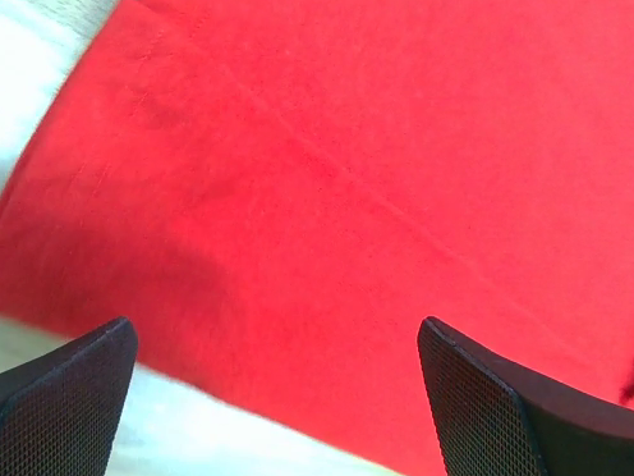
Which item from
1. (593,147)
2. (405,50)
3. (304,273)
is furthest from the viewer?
(593,147)

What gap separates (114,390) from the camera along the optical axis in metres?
0.129

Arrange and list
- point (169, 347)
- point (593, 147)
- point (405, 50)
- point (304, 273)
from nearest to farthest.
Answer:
point (169, 347), point (304, 273), point (405, 50), point (593, 147)

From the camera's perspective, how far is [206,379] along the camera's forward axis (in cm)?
19.4

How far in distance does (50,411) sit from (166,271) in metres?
0.090

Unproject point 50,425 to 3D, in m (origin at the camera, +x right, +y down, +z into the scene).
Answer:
(-0.053, 0.037, 0.095)

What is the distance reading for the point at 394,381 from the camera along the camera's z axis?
0.246 metres

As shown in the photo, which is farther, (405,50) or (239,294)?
(405,50)

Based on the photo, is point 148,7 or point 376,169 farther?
point 376,169

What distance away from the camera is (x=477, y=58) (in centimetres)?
25.7

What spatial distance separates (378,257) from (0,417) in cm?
17.7

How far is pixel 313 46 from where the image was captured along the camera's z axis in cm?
20.9

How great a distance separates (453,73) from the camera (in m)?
0.250

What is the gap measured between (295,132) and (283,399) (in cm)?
11.3

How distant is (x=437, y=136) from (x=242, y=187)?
10.6 cm

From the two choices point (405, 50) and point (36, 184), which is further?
point (405, 50)

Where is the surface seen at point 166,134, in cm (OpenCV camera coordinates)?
(-5.4, -3.7, 17.9)

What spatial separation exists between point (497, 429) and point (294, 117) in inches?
5.85

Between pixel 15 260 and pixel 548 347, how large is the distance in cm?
29.2

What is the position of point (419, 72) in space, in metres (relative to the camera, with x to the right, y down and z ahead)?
(0.048, -0.077, 0.239)

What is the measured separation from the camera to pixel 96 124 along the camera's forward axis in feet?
0.548

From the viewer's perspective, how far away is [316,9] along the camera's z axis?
0.208 meters

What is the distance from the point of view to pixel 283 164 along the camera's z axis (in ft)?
0.672
